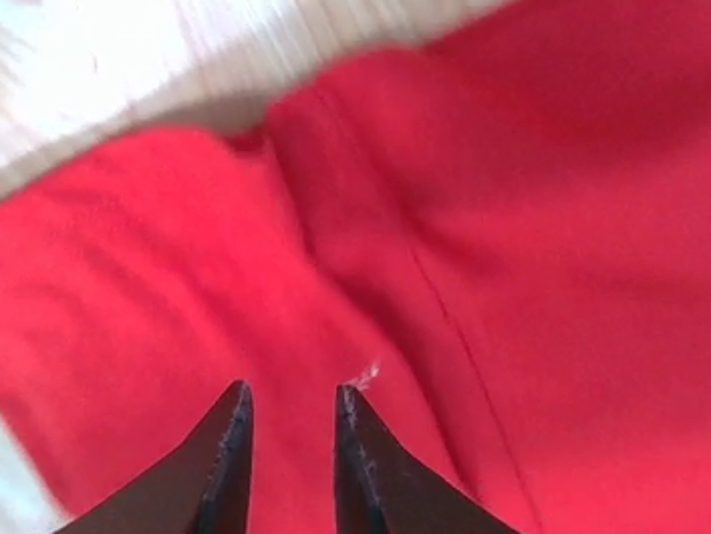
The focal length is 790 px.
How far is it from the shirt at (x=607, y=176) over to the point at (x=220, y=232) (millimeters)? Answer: 91 millimeters
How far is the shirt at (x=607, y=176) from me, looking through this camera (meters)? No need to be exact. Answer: 0.18 meters
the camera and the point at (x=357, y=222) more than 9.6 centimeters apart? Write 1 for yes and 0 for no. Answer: 1
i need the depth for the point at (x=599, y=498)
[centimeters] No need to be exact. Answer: 24 centimeters
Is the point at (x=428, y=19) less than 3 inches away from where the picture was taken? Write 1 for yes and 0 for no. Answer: 0
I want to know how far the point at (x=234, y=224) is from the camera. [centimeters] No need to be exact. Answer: 19 centimeters
